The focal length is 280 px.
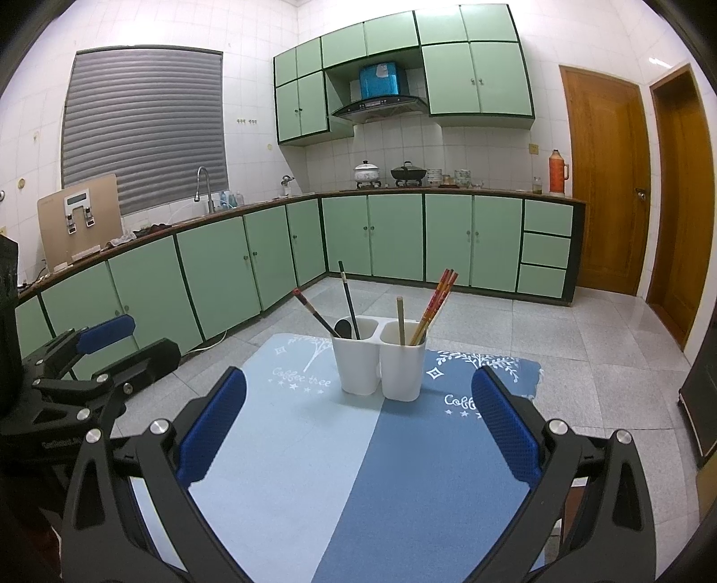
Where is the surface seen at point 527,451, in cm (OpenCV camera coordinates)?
(5.1, 4.8, 6.2)

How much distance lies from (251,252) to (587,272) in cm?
276.7

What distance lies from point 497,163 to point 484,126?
343mm

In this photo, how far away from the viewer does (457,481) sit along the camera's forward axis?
0.28 meters

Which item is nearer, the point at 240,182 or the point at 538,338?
the point at 538,338

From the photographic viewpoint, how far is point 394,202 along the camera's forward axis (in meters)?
2.00

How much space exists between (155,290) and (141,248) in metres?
0.24

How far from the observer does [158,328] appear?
121.2 centimetres

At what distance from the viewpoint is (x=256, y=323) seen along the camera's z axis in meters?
1.82

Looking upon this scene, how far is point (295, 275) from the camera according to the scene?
215.4 cm

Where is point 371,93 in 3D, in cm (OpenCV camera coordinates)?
(9.8, -171.0, 190.6)

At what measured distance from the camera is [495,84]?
1323 mm

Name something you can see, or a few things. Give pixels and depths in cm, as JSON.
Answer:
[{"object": "black spoon", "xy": [343, 328], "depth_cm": 45.7}]

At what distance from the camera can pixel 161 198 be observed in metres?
1.52

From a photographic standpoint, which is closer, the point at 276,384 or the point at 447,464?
the point at 447,464

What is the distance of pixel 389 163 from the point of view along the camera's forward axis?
2.39 m

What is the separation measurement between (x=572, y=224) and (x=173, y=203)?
2830mm

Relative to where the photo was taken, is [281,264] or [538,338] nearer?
[538,338]
